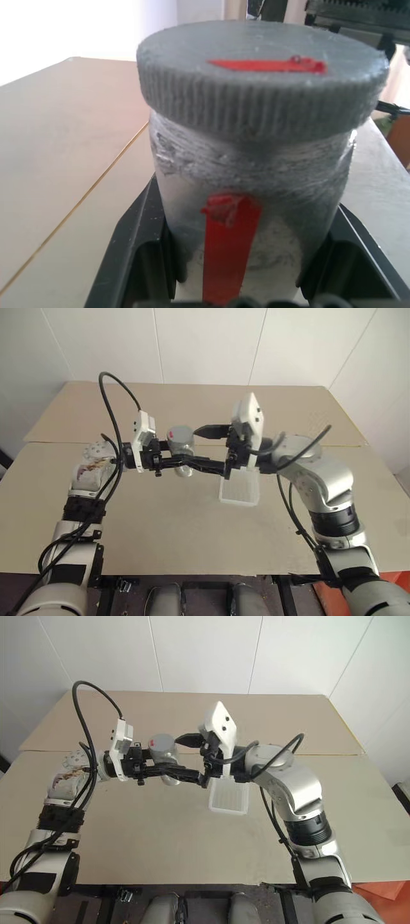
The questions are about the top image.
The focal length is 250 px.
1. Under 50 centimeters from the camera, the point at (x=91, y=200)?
Yep.
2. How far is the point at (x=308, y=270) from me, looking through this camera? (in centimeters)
About 6.6 centimeters.
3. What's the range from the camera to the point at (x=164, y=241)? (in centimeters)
About 6.0 centimeters.
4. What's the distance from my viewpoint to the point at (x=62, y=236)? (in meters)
About 0.248 meters.
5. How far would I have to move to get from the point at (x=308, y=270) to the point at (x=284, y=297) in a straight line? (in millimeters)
About 10 millimeters.
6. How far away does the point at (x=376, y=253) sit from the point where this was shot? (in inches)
About 2.3 inches.
